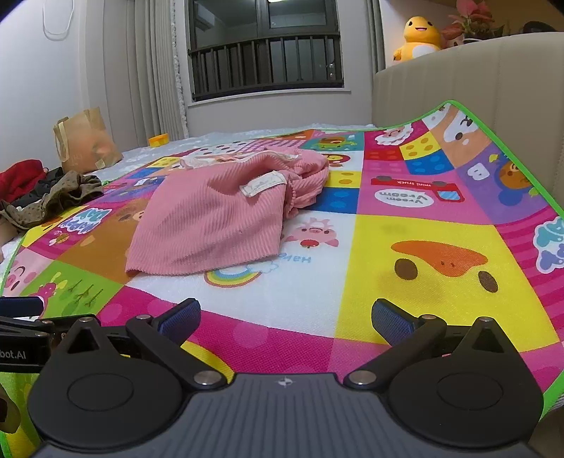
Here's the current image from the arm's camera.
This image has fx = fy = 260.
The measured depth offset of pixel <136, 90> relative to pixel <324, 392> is 1.86m.
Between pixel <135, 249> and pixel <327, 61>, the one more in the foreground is pixel <135, 249>.
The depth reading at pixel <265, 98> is 2.06m.
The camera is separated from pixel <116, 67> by 1.59m.
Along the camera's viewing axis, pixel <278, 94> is 2.03m out.
